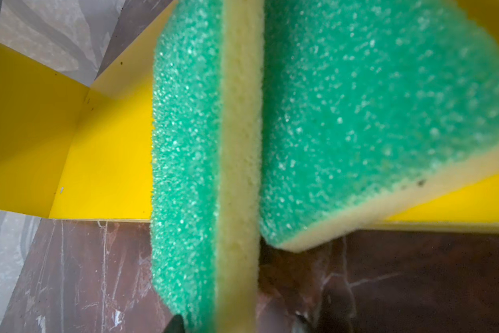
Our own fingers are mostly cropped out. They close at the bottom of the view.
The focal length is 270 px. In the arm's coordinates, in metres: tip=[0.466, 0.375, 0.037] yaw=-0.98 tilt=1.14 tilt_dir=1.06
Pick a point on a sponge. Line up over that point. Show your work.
Sponge: pixel (208, 59)
Where the gripper would land: (231, 327)
Error right in the picture ≈ 0.028 m (measured in the arm's xy plane; from this camera angle, the point appears left of the landing spot)
Error up in the picture ≈ 0.070 m
Picture right, in the arm's axes = (cos(yaw), sin(yaw)) = (cos(-0.98), sin(-0.98)) = (0.557, -0.830)
Picture up, in the arm's axes = (-sin(yaw), cos(yaw)) = (0.830, 0.557)
Move = error right * picture right + error up * picture up = 0.028 * (0.557, -0.830) + 0.070 * (0.830, 0.557) = (0.074, 0.016) m
New position = tip + move = (0.466, 0.375) + (0.074, 0.016) = (0.540, 0.391) m
Distance to move = sqrt(0.074^2 + 0.016^2) = 0.076 m
Already lined up (within 0.02 m)? 0.076 >= 0.02, so no
